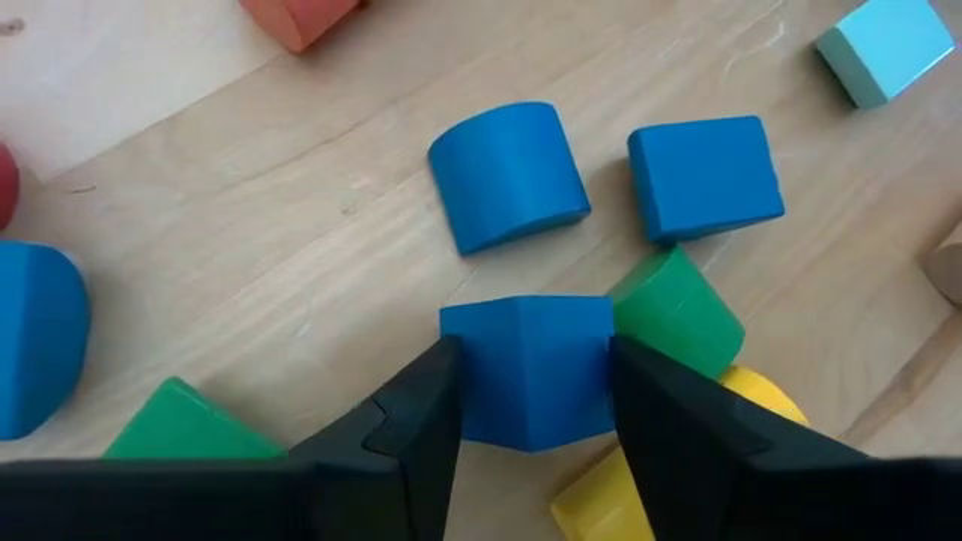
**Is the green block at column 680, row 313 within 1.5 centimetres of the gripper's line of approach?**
no

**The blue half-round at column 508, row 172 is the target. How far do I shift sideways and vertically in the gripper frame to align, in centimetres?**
0.5 centimetres left, 4.0 centimetres up

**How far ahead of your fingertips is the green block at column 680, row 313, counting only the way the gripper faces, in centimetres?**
1.0 centimetres

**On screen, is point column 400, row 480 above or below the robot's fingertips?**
below

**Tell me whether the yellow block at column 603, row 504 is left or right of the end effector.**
right

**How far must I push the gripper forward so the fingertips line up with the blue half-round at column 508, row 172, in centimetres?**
1.4 centimetres

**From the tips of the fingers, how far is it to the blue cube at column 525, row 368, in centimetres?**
1.8 centimetres

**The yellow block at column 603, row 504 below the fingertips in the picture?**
yes

